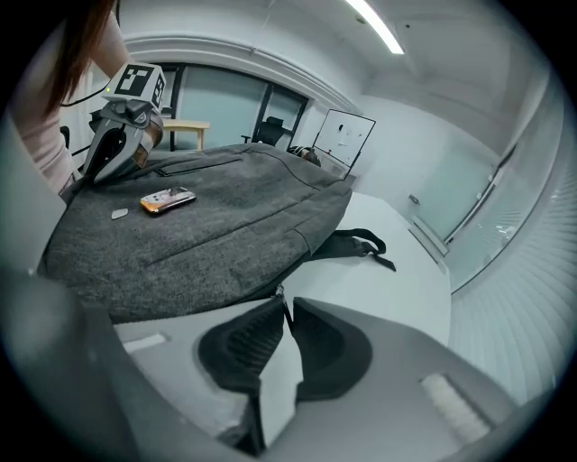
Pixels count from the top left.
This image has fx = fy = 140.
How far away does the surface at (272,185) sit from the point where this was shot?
8.7 in
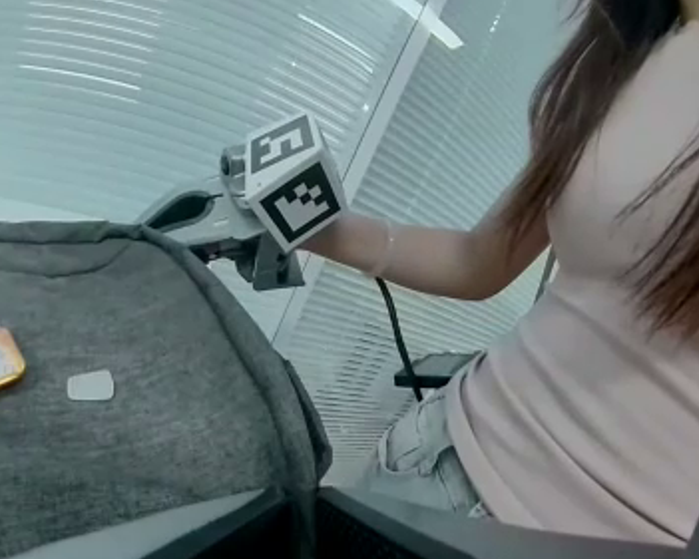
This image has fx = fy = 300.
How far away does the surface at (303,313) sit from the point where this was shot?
25.8 in
